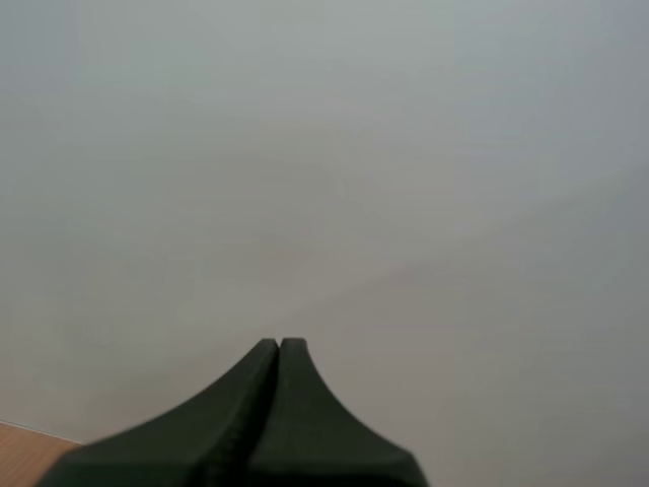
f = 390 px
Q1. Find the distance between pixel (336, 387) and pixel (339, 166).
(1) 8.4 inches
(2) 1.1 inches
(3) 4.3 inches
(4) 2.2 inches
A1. (1) 8.4 inches

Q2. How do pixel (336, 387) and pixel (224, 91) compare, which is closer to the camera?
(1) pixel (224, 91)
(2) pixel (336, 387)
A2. (1) pixel (224, 91)

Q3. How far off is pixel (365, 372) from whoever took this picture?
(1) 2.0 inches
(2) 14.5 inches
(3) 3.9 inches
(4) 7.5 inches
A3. (2) 14.5 inches

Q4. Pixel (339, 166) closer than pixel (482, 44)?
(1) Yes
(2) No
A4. (2) No

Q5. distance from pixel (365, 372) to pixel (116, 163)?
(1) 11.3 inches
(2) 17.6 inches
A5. (1) 11.3 inches

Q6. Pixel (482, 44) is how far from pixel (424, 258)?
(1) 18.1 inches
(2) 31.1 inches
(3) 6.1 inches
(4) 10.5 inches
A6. (3) 6.1 inches

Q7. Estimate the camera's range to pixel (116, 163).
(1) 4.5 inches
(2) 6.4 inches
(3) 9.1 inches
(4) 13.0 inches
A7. (4) 13.0 inches

